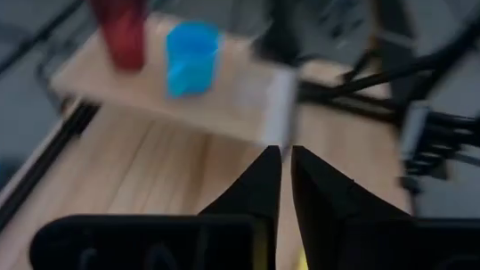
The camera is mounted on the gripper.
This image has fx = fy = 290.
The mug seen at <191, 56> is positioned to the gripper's left.
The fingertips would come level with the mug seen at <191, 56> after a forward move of 13 inches.
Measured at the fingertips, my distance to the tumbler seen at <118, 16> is 16 inches.
